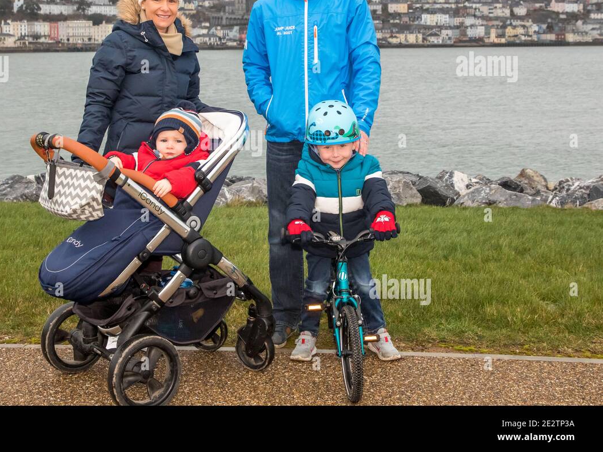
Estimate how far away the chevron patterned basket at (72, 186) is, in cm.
380.7
